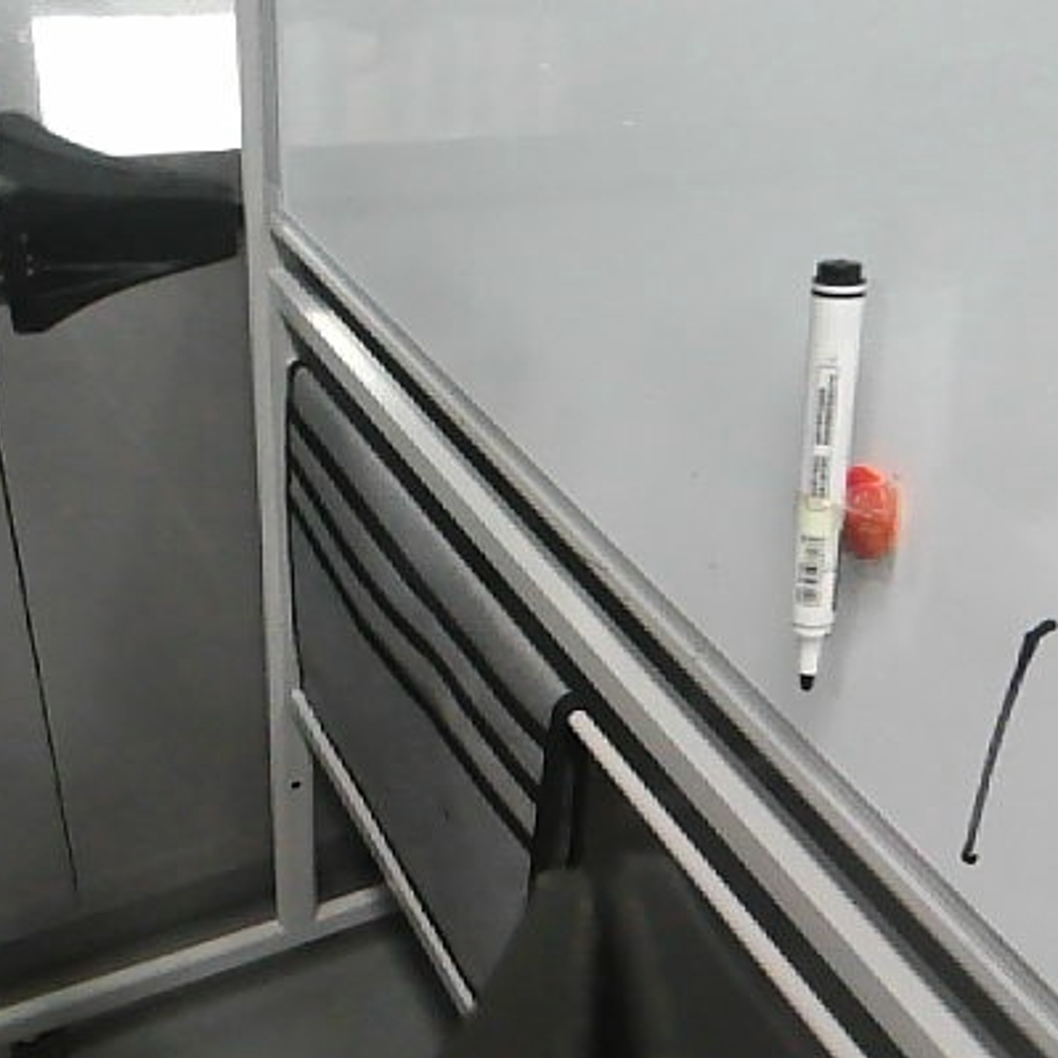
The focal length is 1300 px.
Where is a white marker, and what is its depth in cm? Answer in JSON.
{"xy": [841, 285], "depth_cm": 38.6}
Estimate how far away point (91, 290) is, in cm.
39.9
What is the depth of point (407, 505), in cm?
76.0
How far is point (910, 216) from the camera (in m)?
0.369
